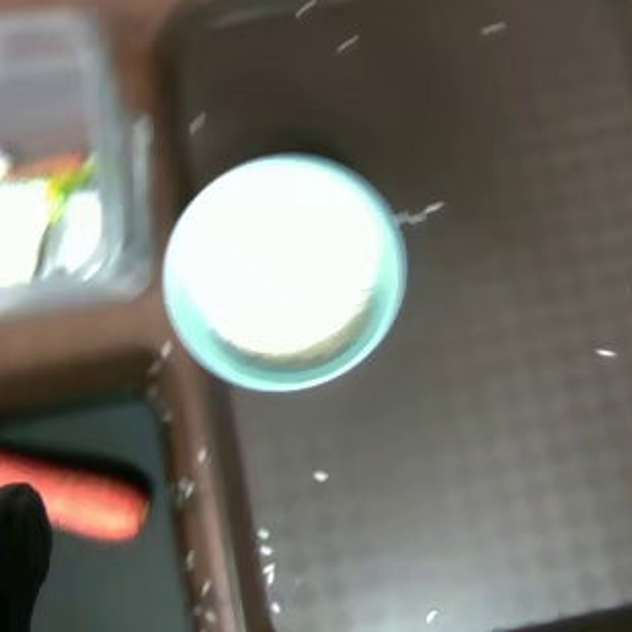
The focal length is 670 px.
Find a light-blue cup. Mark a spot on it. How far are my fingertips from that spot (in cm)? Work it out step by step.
Where the fingertips would meet: at (359, 515), depth ≈ 9.5 cm
Light-blue cup: at (245, 370), depth ≈ 35.2 cm
Ahead = object depth - fingertip depth = 35.2 - 9.5 = 25.7 cm
Right of the fingertips ≈ -6.3 cm
Down from the fingertips ≈ 1.4 cm
Distance = √(ahead² + right² + down²) = √(25.7² + (-6.3)² + 1.4²) = 26.5 cm
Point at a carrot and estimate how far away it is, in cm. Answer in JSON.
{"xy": [95, 503], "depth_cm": 33.9}
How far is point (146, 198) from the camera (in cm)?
38.2
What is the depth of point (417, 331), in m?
0.379
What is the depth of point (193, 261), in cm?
35.4
